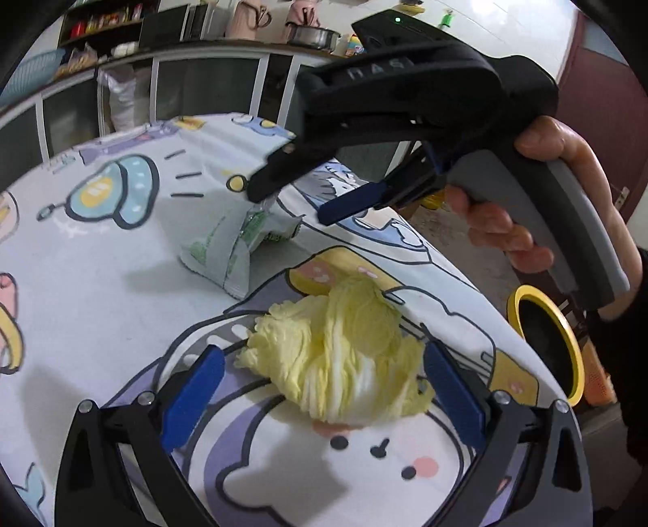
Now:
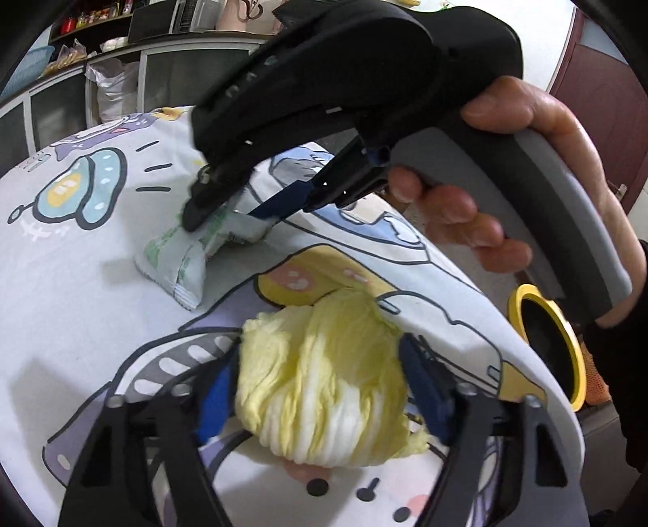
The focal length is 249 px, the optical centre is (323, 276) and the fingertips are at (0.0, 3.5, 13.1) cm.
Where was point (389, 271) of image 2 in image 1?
[396, 270]
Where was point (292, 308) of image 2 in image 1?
[311, 297]
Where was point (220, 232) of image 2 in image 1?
[262, 231]
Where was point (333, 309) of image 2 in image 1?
[344, 296]
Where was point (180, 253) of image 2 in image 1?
[227, 249]
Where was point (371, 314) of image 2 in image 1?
[375, 299]
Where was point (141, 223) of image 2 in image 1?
[179, 225]
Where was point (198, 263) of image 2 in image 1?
[244, 257]
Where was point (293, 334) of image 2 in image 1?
[312, 319]
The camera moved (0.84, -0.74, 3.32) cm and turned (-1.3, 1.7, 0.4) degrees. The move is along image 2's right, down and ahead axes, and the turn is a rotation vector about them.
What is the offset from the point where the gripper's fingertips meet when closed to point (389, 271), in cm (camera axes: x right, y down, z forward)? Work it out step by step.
In image 1: (396, 270)
Lens distortion: small
Corrected for the turn = (396, 270) rotated by (1.3, -1.7, -0.4) degrees = (388, 264)
Disparity in y = 264 - 271 = -7 px, too small to triangulate
Estimated depth ≈ 18.5 cm
Right of the camera = (x - centre x) · depth / focal length = (389 - 323) · 18.5 / 249 = 4.9 cm
Down from the camera = (y - centre y) · depth / focal length = (271 - 276) · 18.5 / 249 = -0.4 cm
From the fingertips = (right, down, depth) - fingertips = (4.9, -0.4, 18.5) - (0.0, 3.5, 13.1) = (4.9, -3.9, 5.4) cm
Between the fingers? no
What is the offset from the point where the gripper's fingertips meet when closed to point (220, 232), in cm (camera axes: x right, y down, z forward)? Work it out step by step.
In image 1: (262, 231)
Lens distortion: too large to triangulate
Estimated depth ≈ 11.7 cm
Right of the camera ≈ -5.2 cm
Down from the camera ≈ -2.2 cm
From the fingertips = (right, down, depth) - fingertips = (-5.2, -2.2, 11.7) - (0.0, 3.5, 13.1) = (-5.2, -5.7, -1.4) cm
Between the fingers? no
